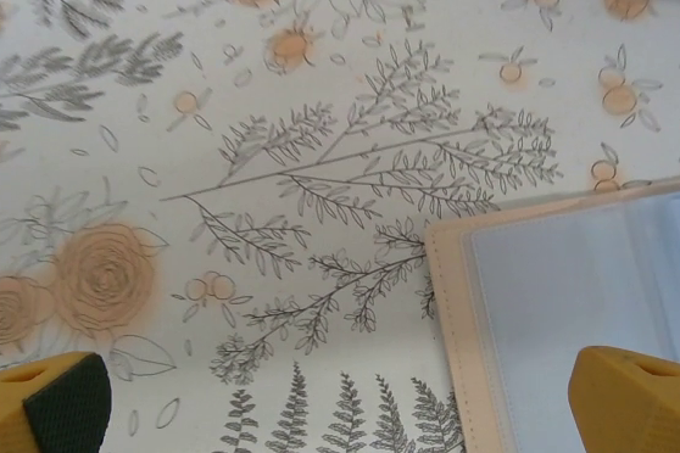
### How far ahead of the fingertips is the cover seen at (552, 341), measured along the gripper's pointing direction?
6.4cm.

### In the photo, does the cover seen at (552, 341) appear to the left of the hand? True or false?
False.

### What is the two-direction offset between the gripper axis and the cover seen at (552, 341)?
Right by 7.8cm and down by 5.0cm.

